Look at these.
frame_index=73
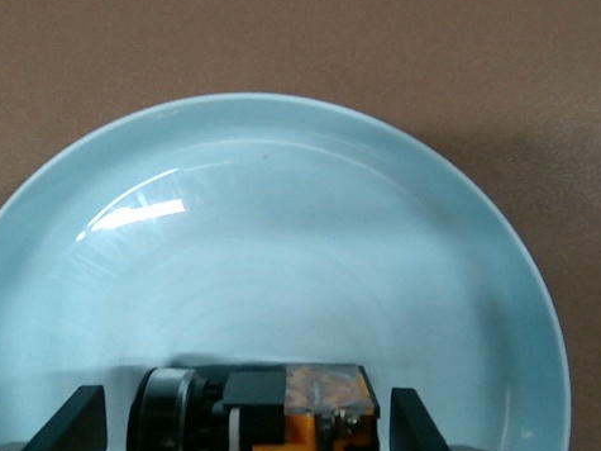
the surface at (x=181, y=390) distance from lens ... 13.7 cm
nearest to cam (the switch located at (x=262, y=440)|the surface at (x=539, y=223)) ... the switch located at (x=262, y=440)
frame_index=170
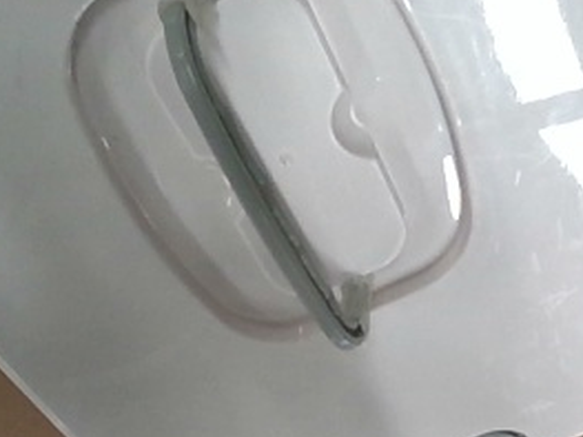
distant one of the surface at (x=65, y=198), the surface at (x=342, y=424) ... the surface at (x=342, y=424)
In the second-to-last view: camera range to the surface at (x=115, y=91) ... 15.3 cm
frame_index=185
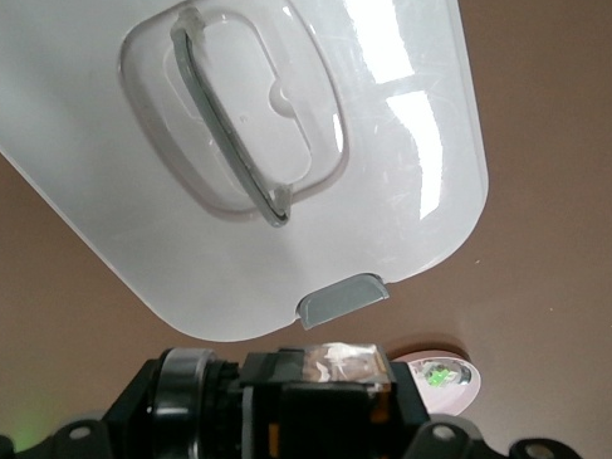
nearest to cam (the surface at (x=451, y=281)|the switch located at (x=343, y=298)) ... the switch located at (x=343, y=298)
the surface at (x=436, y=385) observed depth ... 67.6 cm
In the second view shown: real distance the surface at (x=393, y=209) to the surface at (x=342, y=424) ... 8.8 cm
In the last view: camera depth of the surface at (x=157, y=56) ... 22.3 cm
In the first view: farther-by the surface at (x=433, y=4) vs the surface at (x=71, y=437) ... 2.9 cm
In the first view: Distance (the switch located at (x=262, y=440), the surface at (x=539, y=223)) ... 10.7 cm
